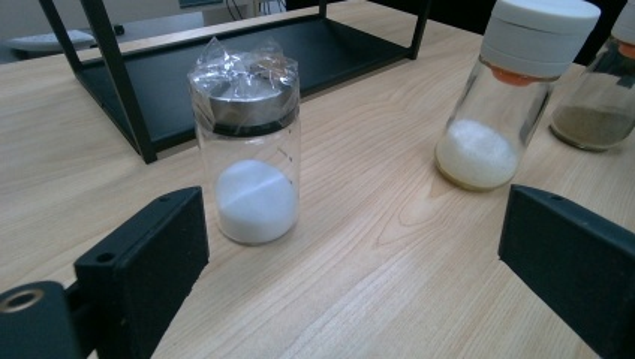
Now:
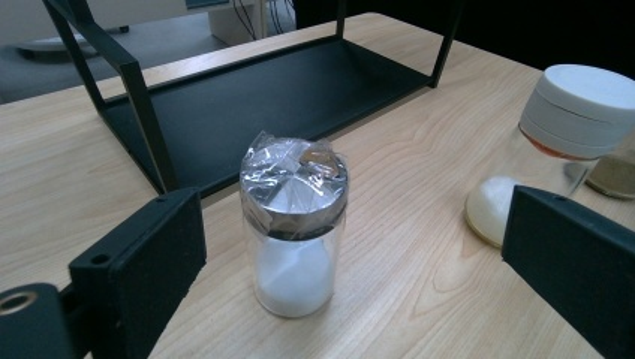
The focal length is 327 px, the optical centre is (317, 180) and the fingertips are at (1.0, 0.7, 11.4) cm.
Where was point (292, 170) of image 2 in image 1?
[242, 71]
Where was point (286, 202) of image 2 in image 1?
[231, 94]
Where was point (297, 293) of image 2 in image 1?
[257, 217]
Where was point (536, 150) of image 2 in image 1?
[497, 81]
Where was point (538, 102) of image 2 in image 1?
[495, 25]
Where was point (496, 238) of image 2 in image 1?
[465, 178]
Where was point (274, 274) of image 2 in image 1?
[234, 196]
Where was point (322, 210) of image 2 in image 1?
[266, 100]
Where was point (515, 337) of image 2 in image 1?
[478, 263]
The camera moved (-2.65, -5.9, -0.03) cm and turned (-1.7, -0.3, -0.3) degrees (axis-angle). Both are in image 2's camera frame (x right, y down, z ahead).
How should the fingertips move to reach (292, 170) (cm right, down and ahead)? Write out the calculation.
In image 1: (242, 71)
Lens distortion: small
Corrected for the turn = (242, 71) rotated by (1.7, 0.3, 0.3) degrees = (244, 60)
Parallax in y = 60 - 170 = -110 px
Pixels from centre = 60 - 180 = -120 px
Depth = (focal length * move down - pixels from centre * move ahead) / parallax = (327 * (-5.9) - (-120) * (-0.03)) / (-110) = (-1929.3 - 3.6) / (-110) = -1932.9 / (-110) = 17.6 cm
Right of the camera = (x - centre x) * depth / focal length = (292 - 317) * 17.6 / 327 = -1.3 cm
Down from the camera = (y - centre y) * depth / focal length = (170 - 180) * 17.6 / 327 = -0.5 cm
Offset = (right, down, depth) - fingertips = (-1.3, -0.5, 17.6) - (1.0, 0.7, 11.4) = (-2.3, -1.2, 6.2) cm
Is that point where the fingertips would close? no
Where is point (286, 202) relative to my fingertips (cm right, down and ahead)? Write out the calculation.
In image 1: (231, 94)
Lens distortion: small
Corrected for the turn = (231, 94) rotated by (1.7, 0.3, 0.3) degrees = (233, 83)
Parallax in y = 83 - 202 = -119 px
Pixels from centre = 83 - 180 = -97 px
Depth = (focal length * move down - pixels from centre * move ahead) / parallax = (327 * (-5.9) - (-97) * (-0.03)) / (-119) = (-1929.3 - 2.91) / (-119) = -1932.21 / (-119) = 16.2 cm
Right of the camera = (x - centre x) * depth / focal length = (286 - 317) * 16.2 / 327 = -1.5 cm
Down from the camera = (y - centre y) * depth / focal length = (202 - 180) * 16.2 / 327 = 1.1 cm
Offset = (right, down, depth) - fingertips = (-1.5, 1.1, 16.2) - (1.0, 0.7, 11.4) = (-2.5, 0.4, 4.8) cm
Is that point where the fingertips would close? no
